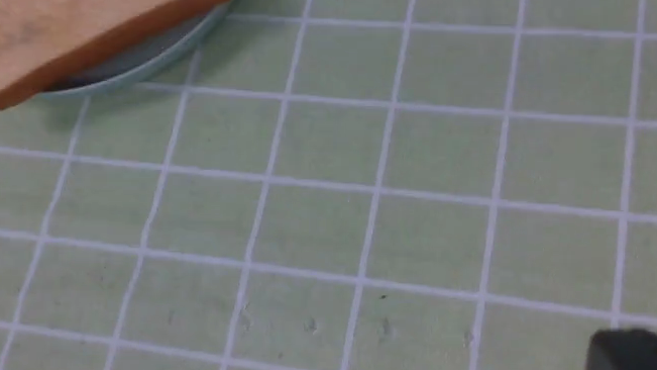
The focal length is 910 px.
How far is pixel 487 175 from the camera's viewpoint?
14.58 inches

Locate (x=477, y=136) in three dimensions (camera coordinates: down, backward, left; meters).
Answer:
(-0.020, -0.377, -0.061)

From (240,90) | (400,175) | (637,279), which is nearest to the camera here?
(637,279)

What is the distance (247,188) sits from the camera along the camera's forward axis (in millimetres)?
388

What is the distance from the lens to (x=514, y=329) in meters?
0.345

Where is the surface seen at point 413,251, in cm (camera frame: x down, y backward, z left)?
(2.6, -36.4, -3.4)

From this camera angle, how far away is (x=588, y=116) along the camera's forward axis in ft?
1.220

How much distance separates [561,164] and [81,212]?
20.4 centimetres

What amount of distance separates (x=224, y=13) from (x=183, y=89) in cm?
4.0

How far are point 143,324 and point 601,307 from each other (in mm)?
179

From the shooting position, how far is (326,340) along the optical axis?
1.170 ft

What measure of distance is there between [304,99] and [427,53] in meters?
0.057

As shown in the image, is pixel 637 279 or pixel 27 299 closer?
pixel 637 279

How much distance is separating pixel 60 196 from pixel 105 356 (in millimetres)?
78

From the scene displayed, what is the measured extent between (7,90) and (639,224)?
0.865ft

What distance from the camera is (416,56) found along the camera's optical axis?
397 mm

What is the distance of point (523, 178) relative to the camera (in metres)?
0.367

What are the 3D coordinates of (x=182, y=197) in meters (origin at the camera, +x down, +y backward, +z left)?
(0.005, -0.392, 0.063)

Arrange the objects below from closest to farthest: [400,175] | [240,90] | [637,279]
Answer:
[637,279], [400,175], [240,90]

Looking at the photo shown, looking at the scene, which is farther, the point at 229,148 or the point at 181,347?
the point at 229,148

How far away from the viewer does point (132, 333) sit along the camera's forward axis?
372mm

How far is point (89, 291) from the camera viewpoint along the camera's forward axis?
1.256 ft
